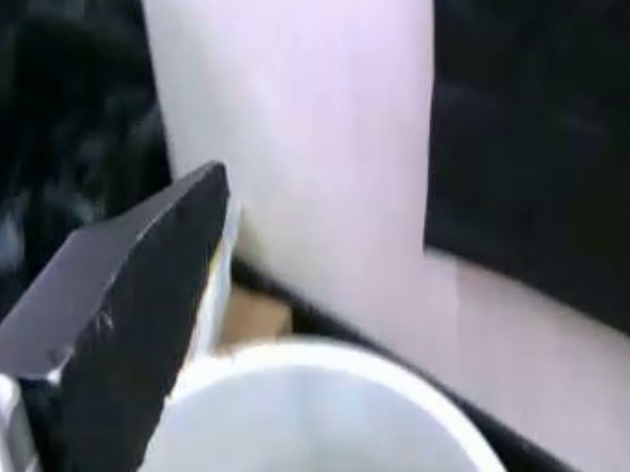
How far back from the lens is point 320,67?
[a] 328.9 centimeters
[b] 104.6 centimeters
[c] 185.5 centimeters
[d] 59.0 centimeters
d
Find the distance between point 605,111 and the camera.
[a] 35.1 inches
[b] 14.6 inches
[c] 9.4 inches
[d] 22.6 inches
b
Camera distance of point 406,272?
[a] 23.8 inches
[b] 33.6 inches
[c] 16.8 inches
a
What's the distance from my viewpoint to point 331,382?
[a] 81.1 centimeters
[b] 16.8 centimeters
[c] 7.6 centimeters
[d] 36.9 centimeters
d
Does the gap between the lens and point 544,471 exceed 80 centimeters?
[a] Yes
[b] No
b
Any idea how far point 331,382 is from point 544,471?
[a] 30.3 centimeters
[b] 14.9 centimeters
a
